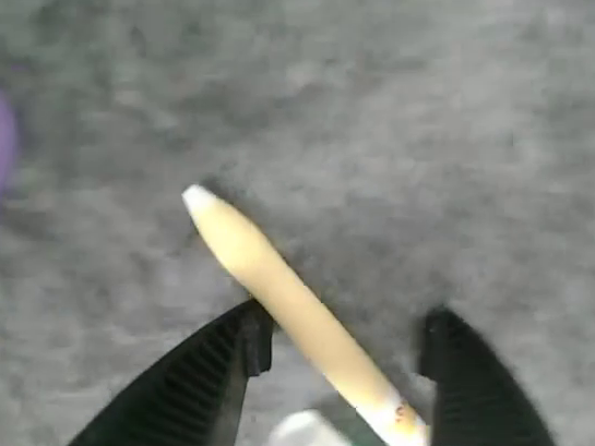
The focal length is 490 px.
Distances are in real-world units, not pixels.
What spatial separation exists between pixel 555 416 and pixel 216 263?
0.10 metres

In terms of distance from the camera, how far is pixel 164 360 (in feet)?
0.32

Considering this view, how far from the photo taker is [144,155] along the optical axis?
10.4 cm

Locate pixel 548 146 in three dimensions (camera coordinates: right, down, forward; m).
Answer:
(0.052, -0.016, 0.101)

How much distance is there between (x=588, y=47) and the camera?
0.09 m

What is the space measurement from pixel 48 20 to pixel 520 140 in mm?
95

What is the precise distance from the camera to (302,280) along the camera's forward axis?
114mm

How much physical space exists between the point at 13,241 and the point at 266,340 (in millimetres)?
61

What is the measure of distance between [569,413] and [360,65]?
105 mm

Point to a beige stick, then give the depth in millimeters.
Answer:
(283,288), 109 millimeters

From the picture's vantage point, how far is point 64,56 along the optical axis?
0.10 metres

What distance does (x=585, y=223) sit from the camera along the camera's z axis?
0.11 meters

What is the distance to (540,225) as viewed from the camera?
10.8 centimetres

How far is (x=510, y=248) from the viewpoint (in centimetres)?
11.0

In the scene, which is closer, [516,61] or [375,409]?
[516,61]

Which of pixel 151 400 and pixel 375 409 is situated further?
pixel 375 409

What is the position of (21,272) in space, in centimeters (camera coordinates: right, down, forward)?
(-6.3, 1.1, 11.5)
